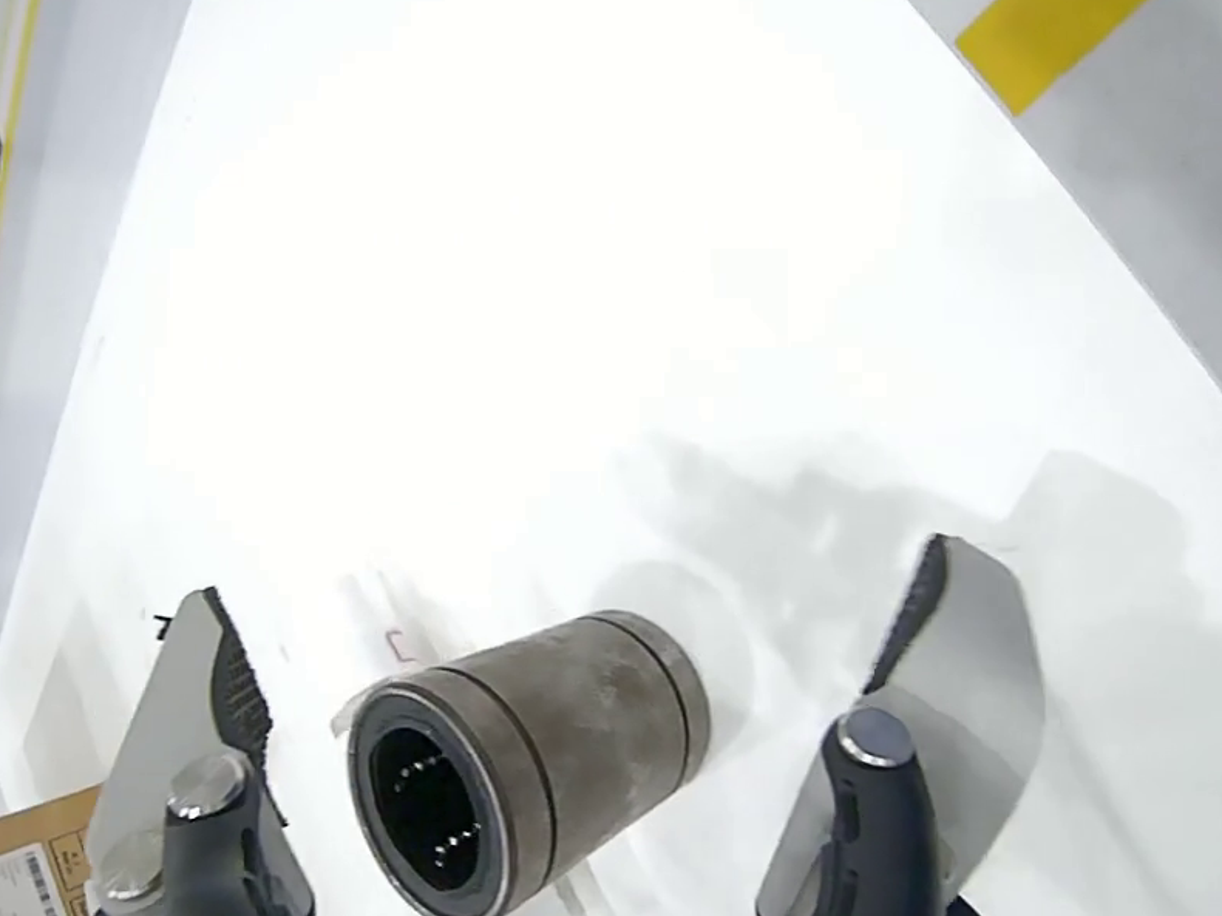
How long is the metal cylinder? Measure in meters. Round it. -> Roughly 0.08 m
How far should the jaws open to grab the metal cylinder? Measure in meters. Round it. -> Roughly 0.05 m
